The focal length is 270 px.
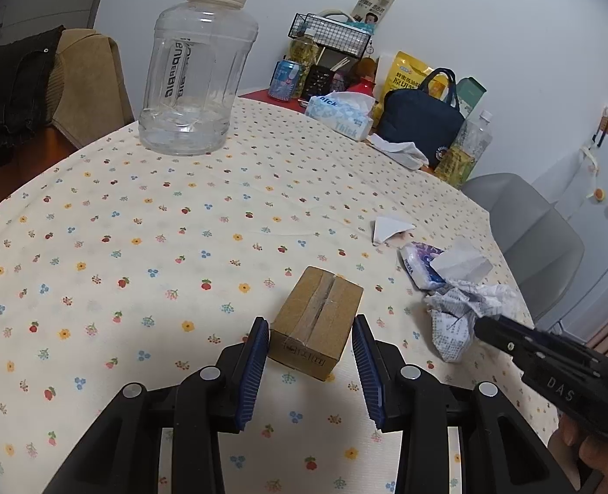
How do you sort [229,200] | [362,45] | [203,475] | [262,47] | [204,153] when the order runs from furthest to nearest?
[262,47] > [362,45] > [204,153] > [229,200] > [203,475]

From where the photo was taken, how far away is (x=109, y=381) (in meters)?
0.096

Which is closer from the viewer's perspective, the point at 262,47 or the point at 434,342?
the point at 434,342

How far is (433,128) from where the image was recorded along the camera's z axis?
59.6 centimetres

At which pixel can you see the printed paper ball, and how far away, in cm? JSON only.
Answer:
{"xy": [461, 326], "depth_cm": 17.9}

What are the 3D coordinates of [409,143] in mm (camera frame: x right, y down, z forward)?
(265, -265, 607)

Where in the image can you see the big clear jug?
(196, 78)

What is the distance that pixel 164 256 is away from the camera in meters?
0.168

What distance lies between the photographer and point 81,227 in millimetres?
154

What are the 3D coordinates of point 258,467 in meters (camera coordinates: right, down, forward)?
(-0.023, 0.105, 0.095)

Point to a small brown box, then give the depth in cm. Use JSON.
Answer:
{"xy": [315, 321], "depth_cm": 11.3}

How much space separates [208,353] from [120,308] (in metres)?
0.061

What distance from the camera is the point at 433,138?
2.004 ft

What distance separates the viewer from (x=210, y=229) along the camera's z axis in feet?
0.668

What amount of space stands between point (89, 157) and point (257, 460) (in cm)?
31.8

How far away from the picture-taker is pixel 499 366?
199 mm

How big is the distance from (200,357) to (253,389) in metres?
0.063

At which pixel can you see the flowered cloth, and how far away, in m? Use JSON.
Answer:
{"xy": [135, 239], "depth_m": 0.168}

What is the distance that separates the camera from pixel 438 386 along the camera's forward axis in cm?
6.6

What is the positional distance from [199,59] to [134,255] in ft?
0.672
